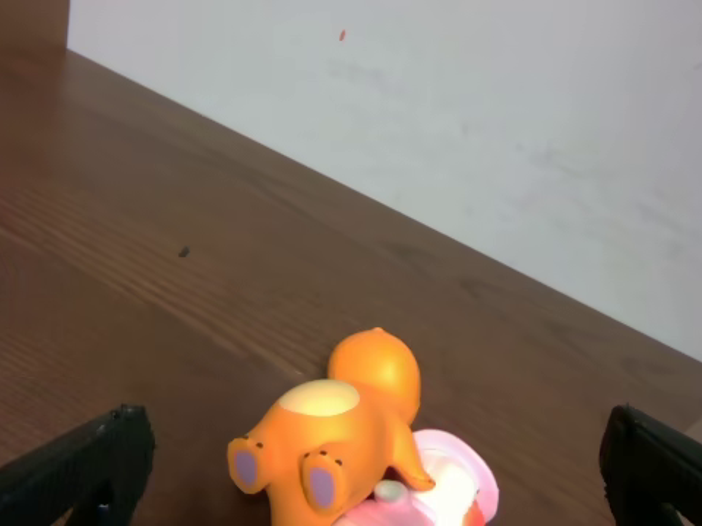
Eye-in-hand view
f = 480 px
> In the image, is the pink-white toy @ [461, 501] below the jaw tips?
Yes.
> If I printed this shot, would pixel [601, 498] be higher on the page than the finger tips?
No.
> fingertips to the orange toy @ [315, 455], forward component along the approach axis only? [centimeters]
7.6 centimeters.
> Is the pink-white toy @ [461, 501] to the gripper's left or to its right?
Right.
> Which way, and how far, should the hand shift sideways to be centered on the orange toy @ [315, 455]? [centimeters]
2.3 centimeters to the left.
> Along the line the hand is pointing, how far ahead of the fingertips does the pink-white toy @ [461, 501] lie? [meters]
0.089 meters.
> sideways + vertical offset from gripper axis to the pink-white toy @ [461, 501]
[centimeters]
4.6 centimeters to the right and 13.8 centimeters down.
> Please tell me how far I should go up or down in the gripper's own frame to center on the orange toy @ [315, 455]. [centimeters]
9.1 centimeters down.
